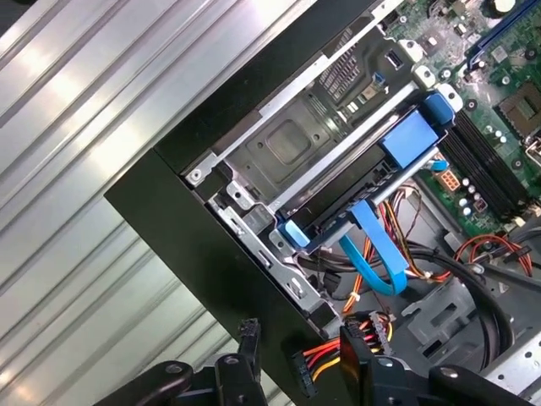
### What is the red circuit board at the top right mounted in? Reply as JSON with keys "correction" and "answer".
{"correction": "the circuit board is green, not red", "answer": "an open computer case"}

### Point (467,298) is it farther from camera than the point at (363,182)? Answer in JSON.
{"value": true}

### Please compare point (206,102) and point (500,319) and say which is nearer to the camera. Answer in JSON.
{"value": "point (206,102)"}

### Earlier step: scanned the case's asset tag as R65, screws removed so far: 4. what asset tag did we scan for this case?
Asset tag R65

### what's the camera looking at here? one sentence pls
An opened computer case on a ridged metallic surface, with a metal drive cage, blue plastic parts, loose cables and part of a circuit board in view, and black gripper parts at the bottom edge.

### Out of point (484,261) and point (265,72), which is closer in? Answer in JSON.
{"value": "point (265,72)"}

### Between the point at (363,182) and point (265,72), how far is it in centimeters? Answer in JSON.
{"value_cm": 8.2}

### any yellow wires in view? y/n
Yes, there are yellow wires in view.

